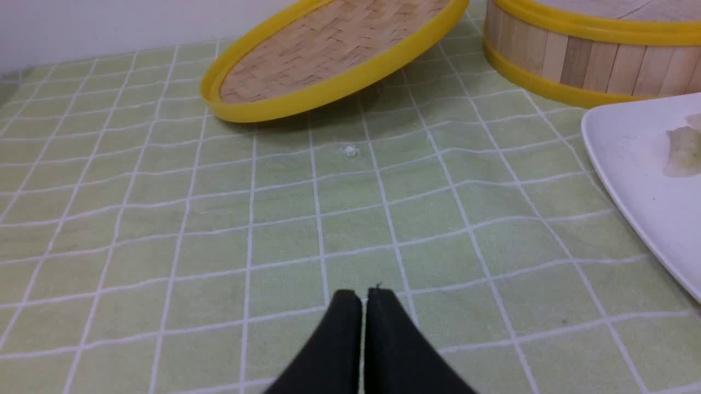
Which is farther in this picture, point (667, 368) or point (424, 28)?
point (424, 28)

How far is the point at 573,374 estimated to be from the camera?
0.243 metres

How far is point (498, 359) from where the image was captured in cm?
25.4

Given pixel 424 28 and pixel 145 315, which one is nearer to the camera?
pixel 145 315

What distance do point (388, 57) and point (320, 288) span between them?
17.3 cm

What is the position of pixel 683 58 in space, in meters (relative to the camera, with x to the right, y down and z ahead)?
(0.241, -0.105, 0.360)

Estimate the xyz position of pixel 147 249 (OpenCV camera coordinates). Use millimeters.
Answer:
(-140, 32, 339)

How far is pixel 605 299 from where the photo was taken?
27.1cm

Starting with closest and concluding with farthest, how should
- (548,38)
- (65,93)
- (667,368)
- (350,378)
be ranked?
(350,378) < (667,368) < (548,38) < (65,93)

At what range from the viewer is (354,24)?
1.694 ft

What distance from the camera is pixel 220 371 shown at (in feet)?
0.871

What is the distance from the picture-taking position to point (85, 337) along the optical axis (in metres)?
0.289

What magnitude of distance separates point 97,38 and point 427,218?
477 mm

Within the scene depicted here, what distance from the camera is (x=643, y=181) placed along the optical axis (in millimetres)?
329

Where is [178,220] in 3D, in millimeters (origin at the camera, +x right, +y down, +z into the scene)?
(-126, 13, 358)

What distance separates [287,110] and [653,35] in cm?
26.8

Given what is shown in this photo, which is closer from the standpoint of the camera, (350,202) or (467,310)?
(467,310)

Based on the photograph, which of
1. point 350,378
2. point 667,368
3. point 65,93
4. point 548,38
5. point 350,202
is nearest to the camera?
point 350,378

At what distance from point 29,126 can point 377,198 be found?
361 millimetres

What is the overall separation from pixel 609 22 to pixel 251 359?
337mm

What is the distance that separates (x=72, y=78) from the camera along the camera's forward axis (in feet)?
1.814

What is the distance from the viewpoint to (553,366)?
0.812 feet

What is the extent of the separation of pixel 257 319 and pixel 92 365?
92 millimetres
